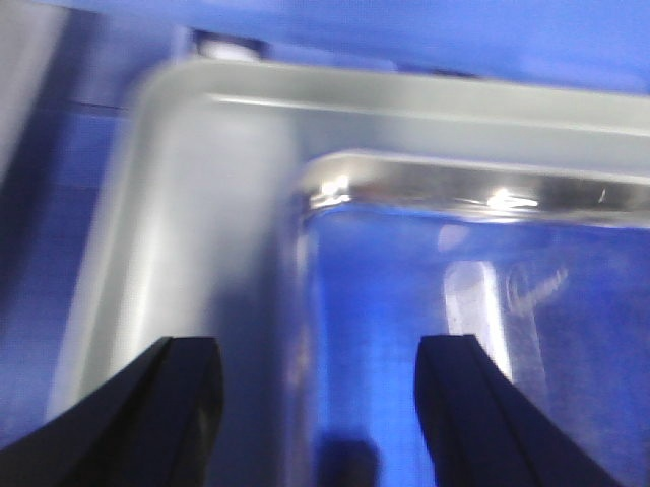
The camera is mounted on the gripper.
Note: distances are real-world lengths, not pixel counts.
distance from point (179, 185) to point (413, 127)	0.11 metres
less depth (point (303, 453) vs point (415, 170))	point (303, 453)
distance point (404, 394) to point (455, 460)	0.11 metres
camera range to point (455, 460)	0.07 metres
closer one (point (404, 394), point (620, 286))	point (404, 394)
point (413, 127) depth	0.23 metres
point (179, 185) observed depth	0.20 metres
